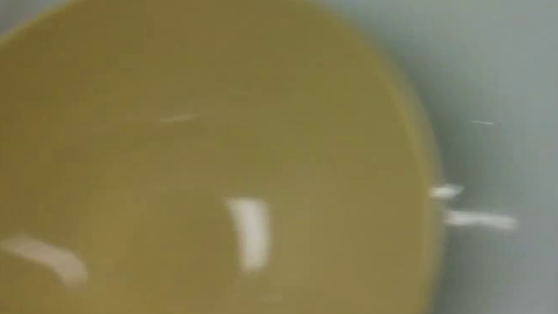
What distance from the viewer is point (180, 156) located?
0.366 metres

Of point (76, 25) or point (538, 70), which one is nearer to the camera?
point (76, 25)

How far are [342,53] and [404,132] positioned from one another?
0.046m

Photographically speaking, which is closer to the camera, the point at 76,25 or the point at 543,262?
the point at 76,25

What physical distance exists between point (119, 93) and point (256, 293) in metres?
0.113

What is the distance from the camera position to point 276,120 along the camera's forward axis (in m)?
0.367

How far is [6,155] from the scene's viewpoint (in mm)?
326

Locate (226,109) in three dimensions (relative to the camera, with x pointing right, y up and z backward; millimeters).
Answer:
(-24, 22, -362)

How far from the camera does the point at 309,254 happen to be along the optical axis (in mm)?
371

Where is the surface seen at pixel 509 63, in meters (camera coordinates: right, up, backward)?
(0.126, 0.051, -0.407)

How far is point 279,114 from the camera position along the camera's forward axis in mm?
365

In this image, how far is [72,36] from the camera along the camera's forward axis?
0.311 metres

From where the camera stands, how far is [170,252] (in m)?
0.368

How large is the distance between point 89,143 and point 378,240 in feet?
0.441

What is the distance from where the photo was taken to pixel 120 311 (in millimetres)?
353

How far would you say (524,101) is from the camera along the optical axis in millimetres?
406

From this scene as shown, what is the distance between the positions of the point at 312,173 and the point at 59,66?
12.5 cm

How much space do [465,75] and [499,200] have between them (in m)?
0.070

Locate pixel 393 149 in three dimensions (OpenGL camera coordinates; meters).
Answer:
(0.053, 0.003, -0.351)

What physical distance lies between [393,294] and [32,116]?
0.168 meters
